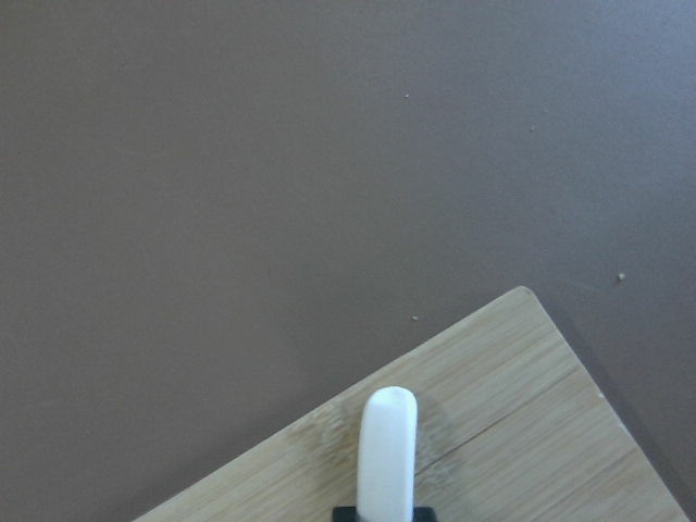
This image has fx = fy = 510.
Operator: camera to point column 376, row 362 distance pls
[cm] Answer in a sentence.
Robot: The camera sees point column 376, row 362 at a depth of 19.0 centimetres.
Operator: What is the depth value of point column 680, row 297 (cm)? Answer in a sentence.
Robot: Point column 680, row 297 lies at roughly 20.0 centimetres from the camera.
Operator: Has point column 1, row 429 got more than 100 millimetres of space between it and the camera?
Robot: yes
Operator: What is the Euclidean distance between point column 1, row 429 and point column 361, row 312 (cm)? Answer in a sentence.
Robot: The distance from point column 1, row 429 to point column 361, row 312 is 13.7 centimetres.
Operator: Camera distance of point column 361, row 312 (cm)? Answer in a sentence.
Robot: Point column 361, row 312 is at a depth of 19.5 centimetres.
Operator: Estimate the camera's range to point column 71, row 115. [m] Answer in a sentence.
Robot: Measured from the camera, point column 71, row 115 is 0.212 metres away.
